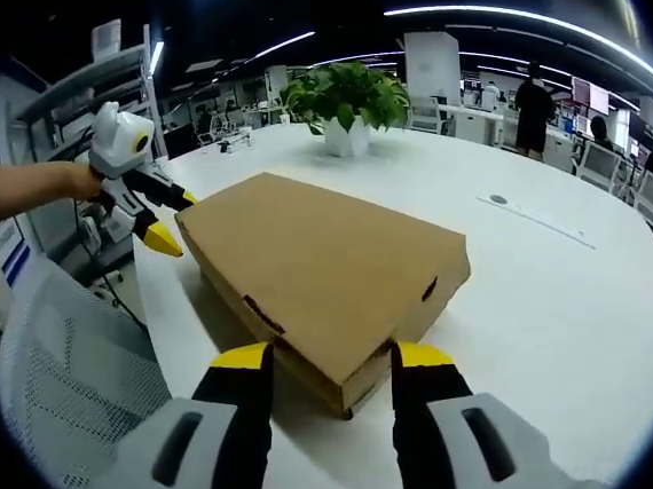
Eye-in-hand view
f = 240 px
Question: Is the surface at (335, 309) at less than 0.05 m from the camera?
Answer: no

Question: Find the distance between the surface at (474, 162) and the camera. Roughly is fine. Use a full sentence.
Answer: Looking through the camera, the surface at (474, 162) is about 0.61 m away.

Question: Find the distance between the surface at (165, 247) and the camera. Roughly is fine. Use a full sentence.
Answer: From where the picture was taken, the surface at (165, 247) is about 0.22 m away.

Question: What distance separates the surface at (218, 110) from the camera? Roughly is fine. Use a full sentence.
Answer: Relative to the camera, the surface at (218, 110) sits at a depth of 5.46 m.

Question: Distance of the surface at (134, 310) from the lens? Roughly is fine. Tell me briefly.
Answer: The scene depth at the surface at (134, 310) is 1.25 m.

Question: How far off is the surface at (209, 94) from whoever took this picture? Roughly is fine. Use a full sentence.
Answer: The camera is separated from the surface at (209, 94) by 5.18 m.

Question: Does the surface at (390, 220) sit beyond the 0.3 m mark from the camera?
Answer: no

